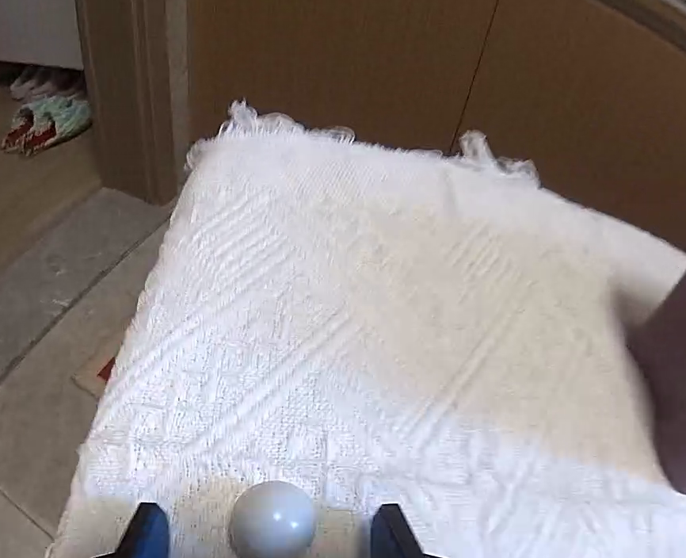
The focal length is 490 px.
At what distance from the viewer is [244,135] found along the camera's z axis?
0.797ft

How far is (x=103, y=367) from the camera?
689 millimetres

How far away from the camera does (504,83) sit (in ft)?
2.115

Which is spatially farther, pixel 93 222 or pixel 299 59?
pixel 93 222

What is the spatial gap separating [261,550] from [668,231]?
76.6cm

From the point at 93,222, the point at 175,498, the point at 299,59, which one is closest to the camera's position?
the point at 175,498

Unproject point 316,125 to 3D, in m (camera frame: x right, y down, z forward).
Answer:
(-0.039, -0.274, 0.840)

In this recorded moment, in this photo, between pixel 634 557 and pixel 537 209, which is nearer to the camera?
pixel 634 557

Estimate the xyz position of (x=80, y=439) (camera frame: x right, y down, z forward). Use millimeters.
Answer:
(-377, 220, 600)

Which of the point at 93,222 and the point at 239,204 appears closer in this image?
the point at 239,204

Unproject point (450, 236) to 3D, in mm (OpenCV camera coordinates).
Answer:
(47, -20, 212)

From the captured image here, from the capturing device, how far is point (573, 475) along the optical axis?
14.3 centimetres

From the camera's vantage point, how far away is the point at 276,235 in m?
0.192

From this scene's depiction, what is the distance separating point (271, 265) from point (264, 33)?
715mm

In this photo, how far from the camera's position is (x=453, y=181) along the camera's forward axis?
9.63 inches

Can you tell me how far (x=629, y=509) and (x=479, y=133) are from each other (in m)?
0.659

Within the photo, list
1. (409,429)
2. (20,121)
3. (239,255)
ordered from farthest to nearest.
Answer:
(20,121) > (239,255) > (409,429)

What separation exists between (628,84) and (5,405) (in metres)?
1.022

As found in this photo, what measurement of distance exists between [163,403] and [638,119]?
69.9 cm

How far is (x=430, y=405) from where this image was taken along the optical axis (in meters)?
0.151

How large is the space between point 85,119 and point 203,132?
460 mm

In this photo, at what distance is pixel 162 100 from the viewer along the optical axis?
825mm

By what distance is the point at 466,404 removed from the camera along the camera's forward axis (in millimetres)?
154
